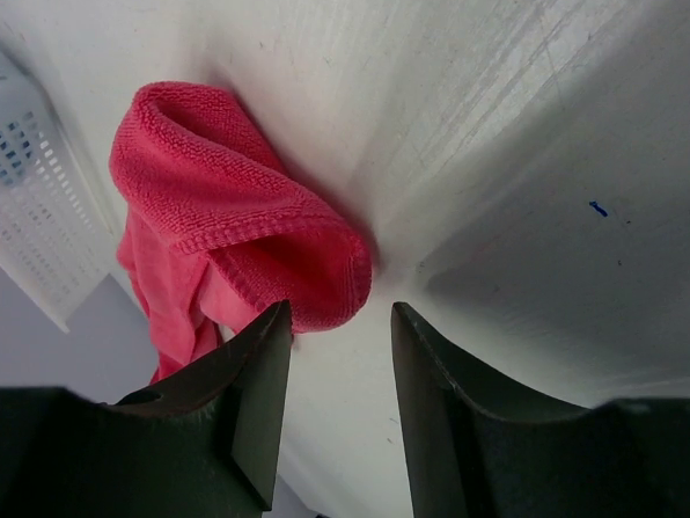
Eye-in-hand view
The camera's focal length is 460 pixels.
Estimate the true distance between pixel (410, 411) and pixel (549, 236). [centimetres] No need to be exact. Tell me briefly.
As the crow flies, pixel (410, 411) to pixel (549, 236) is 5 cm.
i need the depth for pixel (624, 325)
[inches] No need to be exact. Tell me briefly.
The camera is separated from pixel (624, 325) by 4 in.
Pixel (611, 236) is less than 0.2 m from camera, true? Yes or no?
yes
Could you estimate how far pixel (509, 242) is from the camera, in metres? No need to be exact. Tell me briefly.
In this image, the depth of pixel (509, 242) is roughly 0.11 m.
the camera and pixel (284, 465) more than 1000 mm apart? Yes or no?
no
